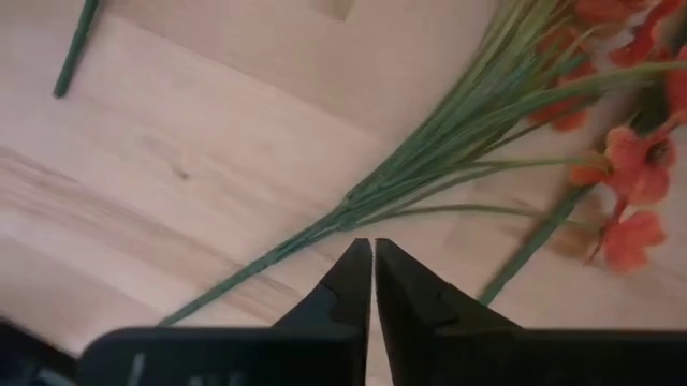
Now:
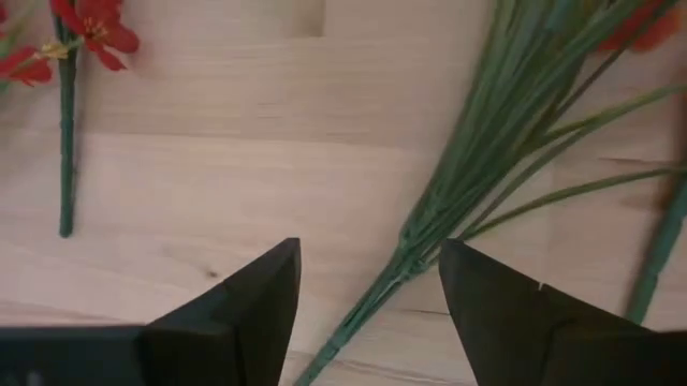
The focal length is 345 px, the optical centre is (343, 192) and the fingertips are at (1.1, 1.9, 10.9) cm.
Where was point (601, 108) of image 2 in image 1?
[511, 158]
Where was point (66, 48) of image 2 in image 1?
out of view
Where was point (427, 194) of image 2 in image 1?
[375, 174]
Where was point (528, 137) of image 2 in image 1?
[461, 160]
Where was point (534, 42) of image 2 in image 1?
[486, 96]
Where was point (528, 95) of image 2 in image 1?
[469, 130]
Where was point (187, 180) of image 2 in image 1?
[185, 91]
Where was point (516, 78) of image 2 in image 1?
[465, 117]
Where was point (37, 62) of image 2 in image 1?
out of view
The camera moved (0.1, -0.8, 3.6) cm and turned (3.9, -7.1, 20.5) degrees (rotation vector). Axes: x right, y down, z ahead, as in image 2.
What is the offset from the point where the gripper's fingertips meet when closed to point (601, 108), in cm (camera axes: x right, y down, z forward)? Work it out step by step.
In image 1: (511, 158)
Lens distortion: small
Corrected for the turn = (511, 158) rotated by (-3.9, 7.1, -20.5) degrees = (544, 112)
Parallax in x = 544 - 601 = -57 px
Pixels from centre = 544 - 343 = 201 px
Depth = (focal length * move right - pixels from centre * move ahead) / parallax = (345 * 0.1 - 201 * 3.6) / (-57) = (34.5 - 723.6) / (-57) = -689.1 / (-57) = 12.1 cm
Right of the camera = (x - centre x) * depth / focal length = (601 - 343) * 12.1 / 345 = 9.0 cm
Down from the camera = (y - centre y) * depth / focal length = (108 - 192) * 12.1 / 345 = -2.9 cm
From the fingertips = (right, down, depth) - fingertips = (9.0, -2.9, 12.1) - (1.1, 1.9, 10.9) = (7.9, -4.8, 1.2) cm
Would closing now pinch that exact spot? no
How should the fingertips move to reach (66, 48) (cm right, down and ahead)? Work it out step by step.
In image 1: out of view, so can't triangulate
Estimated depth ~ 16.7 cm
Right of the camera ~ -13.6 cm
Down from the camera ~ -7.1 cm
From the fingertips = (right, down, depth) - fingertips = (-13.6, -7.1, 16.7) - (1.1, 1.9, 10.9) = (-14.7, -9.0, 5.8) cm
Would closing now pinch that exact spot? no
